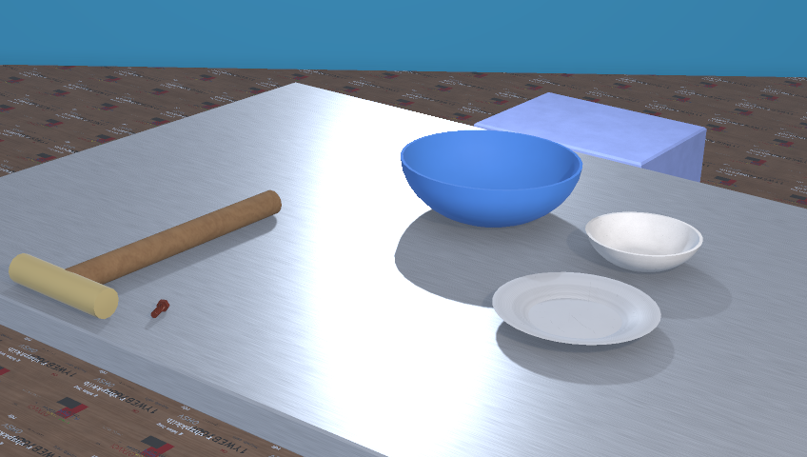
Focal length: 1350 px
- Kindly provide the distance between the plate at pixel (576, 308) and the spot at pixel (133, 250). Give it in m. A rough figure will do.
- 0.4 m.
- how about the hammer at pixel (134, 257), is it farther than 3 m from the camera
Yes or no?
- No.
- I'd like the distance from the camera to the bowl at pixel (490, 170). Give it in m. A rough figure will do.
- 1.4 m.
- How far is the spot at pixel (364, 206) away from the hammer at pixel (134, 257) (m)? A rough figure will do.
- 0.3 m.
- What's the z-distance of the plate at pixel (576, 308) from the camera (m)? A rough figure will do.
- 1.2 m.
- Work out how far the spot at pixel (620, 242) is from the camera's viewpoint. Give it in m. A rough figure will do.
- 1.3 m.
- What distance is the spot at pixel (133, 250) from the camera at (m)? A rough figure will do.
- 1.2 m.
